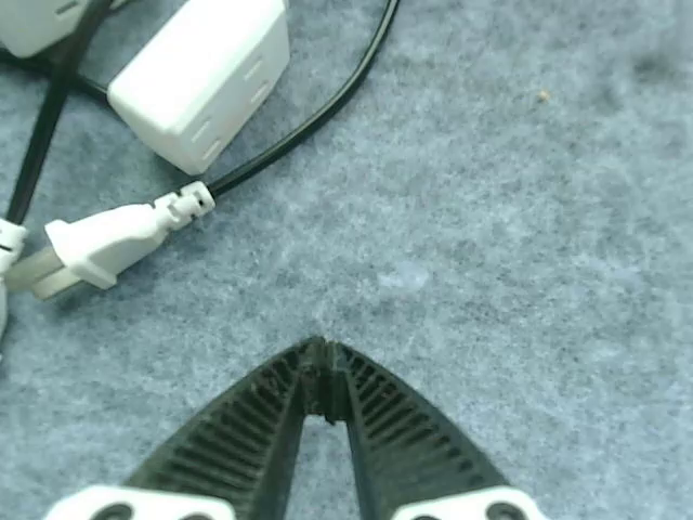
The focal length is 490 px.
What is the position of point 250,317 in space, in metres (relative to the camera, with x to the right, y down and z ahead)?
(-0.031, 0.016, 0.137)

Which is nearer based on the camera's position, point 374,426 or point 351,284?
point 374,426

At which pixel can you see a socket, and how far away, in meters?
[200, 88], 0.119 meters

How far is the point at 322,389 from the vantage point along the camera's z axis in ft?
0.370

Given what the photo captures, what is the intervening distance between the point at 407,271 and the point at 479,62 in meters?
0.068

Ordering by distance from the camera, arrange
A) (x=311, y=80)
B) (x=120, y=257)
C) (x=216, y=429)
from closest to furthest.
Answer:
1. (x=216, y=429)
2. (x=120, y=257)
3. (x=311, y=80)

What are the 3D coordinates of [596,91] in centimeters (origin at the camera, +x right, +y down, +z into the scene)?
(7.2, -5.1, 14.8)

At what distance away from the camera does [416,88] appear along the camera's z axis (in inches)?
5.83

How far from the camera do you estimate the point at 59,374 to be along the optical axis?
134mm

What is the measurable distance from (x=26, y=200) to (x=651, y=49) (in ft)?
0.626

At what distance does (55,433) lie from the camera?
131mm

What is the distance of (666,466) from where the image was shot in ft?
0.440

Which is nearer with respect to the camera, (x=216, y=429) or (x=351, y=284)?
(x=216, y=429)

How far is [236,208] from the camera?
0.142 metres

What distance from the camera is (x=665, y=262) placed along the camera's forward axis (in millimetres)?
141

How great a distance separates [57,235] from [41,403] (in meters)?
0.050

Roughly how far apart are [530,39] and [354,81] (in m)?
0.056

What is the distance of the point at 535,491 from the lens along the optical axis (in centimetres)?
13.3

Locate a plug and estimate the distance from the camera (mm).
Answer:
[103, 244], 120 mm
